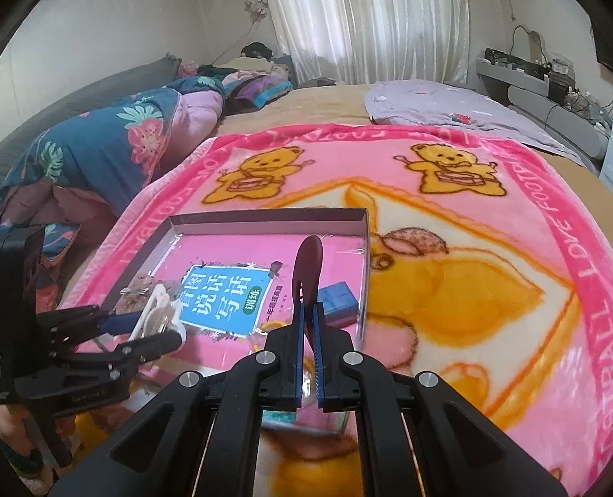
Q1. Give me the depth of point (135, 397).
A1. I'd say 16.3 centimeters.

Q2. Compute the depth of point (234, 266) in camera coordinates.
A2. Point (234, 266) sits about 28.5 centimeters away.

Q3. what is distance between point (135, 397) and point (396, 389)
A3. They're about 24.3 centimeters apart.

Q4. I need to know if point (400, 399) is closer than 20 centimeters to the camera. (Y/N)
A4. Y.

Q5. Which one is more in the foreground, point (396, 389) or point (390, 217)?
A5. Closer: point (396, 389)

Q6. Which sits further from the lens, point (399, 265) or point (331, 330)?
A6. point (399, 265)

Q7. Taking depth into account, what's the distance between point (399, 265) and point (400, 399)?
A7. Somewhere around 19.8 centimeters.

